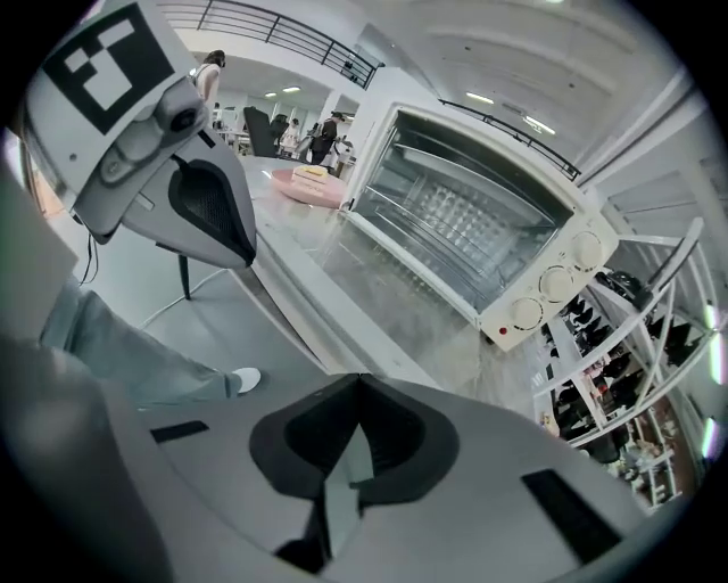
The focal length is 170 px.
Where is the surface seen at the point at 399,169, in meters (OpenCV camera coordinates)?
(0.085, -0.265, 0.335)

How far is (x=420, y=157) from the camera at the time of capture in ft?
0.824

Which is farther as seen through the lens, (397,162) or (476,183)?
(397,162)

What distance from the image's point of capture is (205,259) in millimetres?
97

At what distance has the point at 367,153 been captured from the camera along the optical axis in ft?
0.866

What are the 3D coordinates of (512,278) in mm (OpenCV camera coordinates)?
(239, -15, 222)

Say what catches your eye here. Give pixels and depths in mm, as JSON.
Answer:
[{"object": "toaster oven", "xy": [489, 216], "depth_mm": 361}]

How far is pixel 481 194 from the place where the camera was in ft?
0.781

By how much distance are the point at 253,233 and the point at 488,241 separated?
49.1 cm

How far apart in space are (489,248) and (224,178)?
0.516 m

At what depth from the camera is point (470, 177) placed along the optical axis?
0.720 feet

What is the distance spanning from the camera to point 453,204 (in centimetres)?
40.6

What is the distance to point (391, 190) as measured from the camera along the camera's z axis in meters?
0.380

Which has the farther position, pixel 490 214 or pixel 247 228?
pixel 490 214

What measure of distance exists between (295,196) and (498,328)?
1.502 feet

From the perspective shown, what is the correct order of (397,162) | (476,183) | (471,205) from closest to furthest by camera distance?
(476,183), (397,162), (471,205)

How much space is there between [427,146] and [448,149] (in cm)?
5.4

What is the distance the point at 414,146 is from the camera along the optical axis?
283mm
